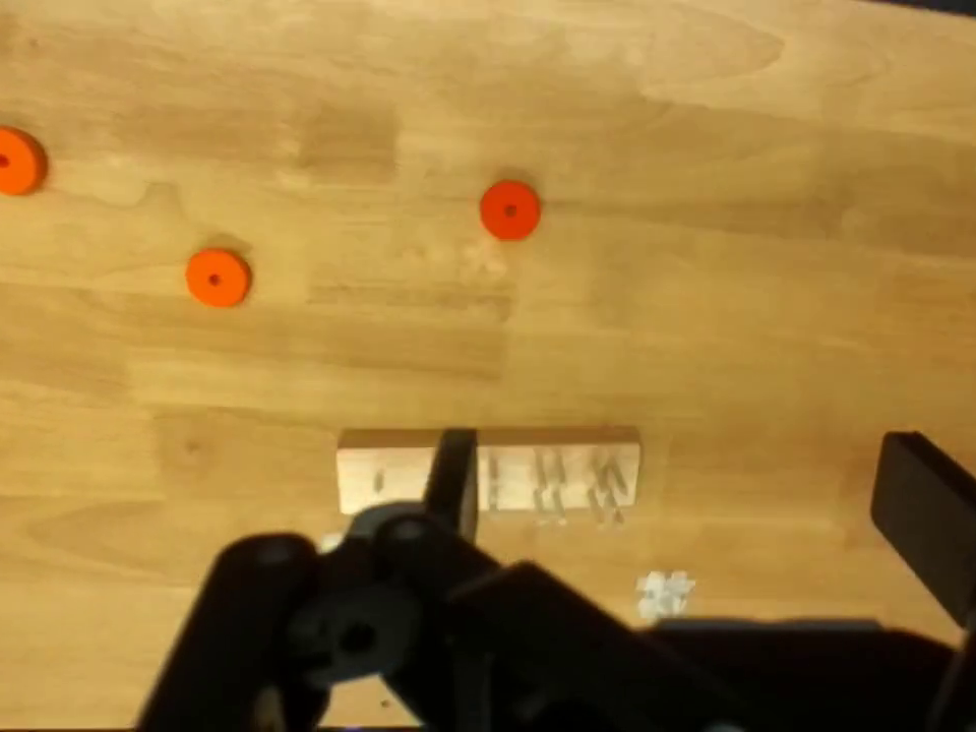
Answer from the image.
1. What width must the gripper clear to close on the round orange disc at pixel (219,276)? Measure in inches.
1.5 inches
2. Camera-to-round orange disc at pixel (219,276) range? Measure in inches.
18.0 inches
